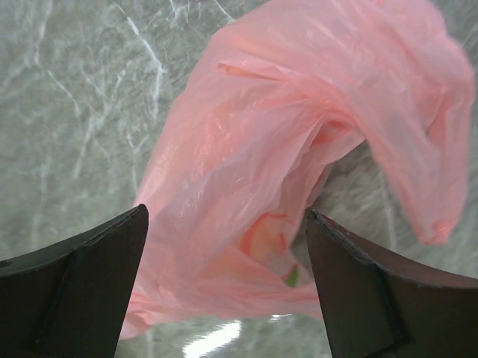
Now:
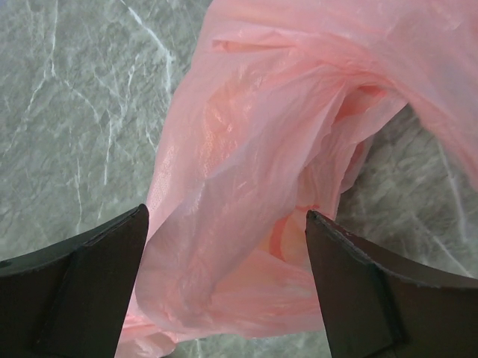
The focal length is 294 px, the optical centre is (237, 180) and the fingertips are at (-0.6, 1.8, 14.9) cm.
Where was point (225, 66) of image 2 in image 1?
[230, 86]
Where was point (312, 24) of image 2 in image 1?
[304, 67]
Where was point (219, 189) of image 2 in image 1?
[221, 180]
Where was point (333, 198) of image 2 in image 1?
[299, 210]
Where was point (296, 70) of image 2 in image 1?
[287, 99]
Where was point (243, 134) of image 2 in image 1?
[239, 142]
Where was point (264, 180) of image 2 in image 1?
[257, 179]
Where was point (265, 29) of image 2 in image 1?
[266, 63]
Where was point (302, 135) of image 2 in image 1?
[288, 150]
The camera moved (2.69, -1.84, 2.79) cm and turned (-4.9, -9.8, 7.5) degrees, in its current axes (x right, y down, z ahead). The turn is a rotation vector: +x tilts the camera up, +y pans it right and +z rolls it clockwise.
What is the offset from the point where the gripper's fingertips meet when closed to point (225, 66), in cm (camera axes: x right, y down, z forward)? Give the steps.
In image 1: (230, 86)
Lens distortion: small
Without the rotation = (230, 86) rotated by (4.9, 9.8, -7.5) degrees = (267, 55)
Shift in x = 267 - 225 = 42 px
Pixels from centre = 267 - 237 = 30 px
Depth = (focal length * move right - pixels from centre * move ahead) / shift = (294 * 2.69 - 30 * 2.79) / 42 = (790.86 - 83.7) / 42 = 707.16 / 42 = 16.8 cm
Right of the camera = (x - centre x) * depth / focal length = (225 - 237) * 16.8 / 294 = -0.7 cm
Down from the camera = (y - centre y) * depth / focal length = (66 - 180) * 16.8 / 294 = -6.5 cm
Offset = (right, down, depth) - fingertips = (-0.7, -6.5, 16.8) - (-0.6, 1.8, 14.9) = (-0.1, -8.3, 1.9) cm
If I closed now, would that point be between the fingertips? no
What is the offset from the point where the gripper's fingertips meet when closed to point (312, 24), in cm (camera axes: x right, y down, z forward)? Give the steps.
In image 1: (304, 67)
Lens distortion: small
Without the rotation = (304, 67) rotated by (4.9, 9.8, -7.5) degrees = (344, 18)
Shift in x = 344 - 312 = 32 px
Pixels from centre = 344 - 237 = 107 px
Depth = (focal length * move right - pixels from centre * move ahead) / shift = (294 * 2.69 - 107 * 2.79) / 32 = (790.86 - 298.53) / 32 = 492.33 / 32 = 15.4 cm
Right of the camera = (x - centre x) * depth / focal length = (312 - 237) * 15.4 / 294 = 3.9 cm
Down from the camera = (y - centre y) * depth / focal length = (24 - 180) * 15.4 / 294 = -8.2 cm
Offset = (right, down, depth) - fingertips = (3.9, -8.2, 15.4) - (-0.6, 1.8, 14.9) = (4.5, -10.0, 0.5) cm
If I closed now, would that point be between the fingertips? no
